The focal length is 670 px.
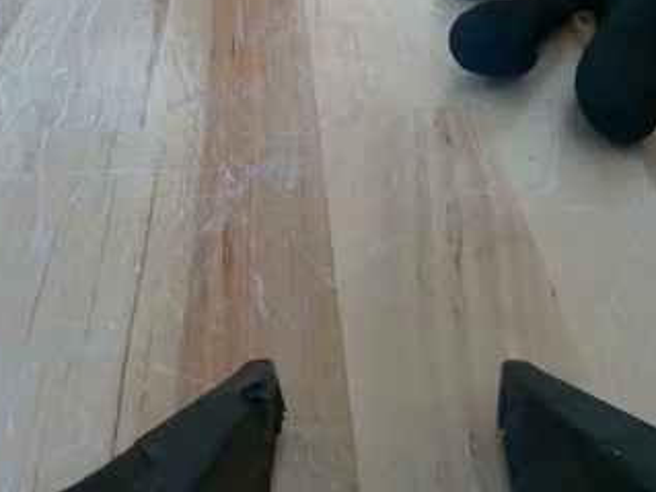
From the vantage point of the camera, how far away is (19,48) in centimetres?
19.1

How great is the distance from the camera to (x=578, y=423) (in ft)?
0.262

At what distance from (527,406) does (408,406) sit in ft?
0.086

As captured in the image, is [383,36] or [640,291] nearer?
[640,291]

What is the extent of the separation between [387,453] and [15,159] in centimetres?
11.0

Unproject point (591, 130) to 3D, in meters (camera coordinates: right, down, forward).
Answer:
(0.069, -0.030, 0.175)

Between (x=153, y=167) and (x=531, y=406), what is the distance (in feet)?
0.337

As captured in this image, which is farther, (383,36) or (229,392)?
(383,36)

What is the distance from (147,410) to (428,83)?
0.399 feet

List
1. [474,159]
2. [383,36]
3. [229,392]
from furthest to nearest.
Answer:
[383,36]
[474,159]
[229,392]

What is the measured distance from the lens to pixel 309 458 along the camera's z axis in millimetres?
105

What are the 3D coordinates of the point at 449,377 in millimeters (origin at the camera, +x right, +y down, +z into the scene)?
(22, 23, 117)

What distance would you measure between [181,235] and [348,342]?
44 millimetres

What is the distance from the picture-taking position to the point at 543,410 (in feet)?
0.283

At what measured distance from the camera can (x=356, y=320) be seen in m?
0.126

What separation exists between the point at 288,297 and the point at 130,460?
62 mm

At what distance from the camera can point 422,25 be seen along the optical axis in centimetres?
21.2

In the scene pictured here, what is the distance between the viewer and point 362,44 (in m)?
0.202

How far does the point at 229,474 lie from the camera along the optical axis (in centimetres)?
7.4

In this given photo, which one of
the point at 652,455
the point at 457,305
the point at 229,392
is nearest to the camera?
the point at 652,455

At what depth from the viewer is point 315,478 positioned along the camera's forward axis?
0.102m

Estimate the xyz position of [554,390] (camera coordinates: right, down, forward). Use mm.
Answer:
(32, 20, 92)

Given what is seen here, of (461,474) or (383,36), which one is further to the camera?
(383,36)
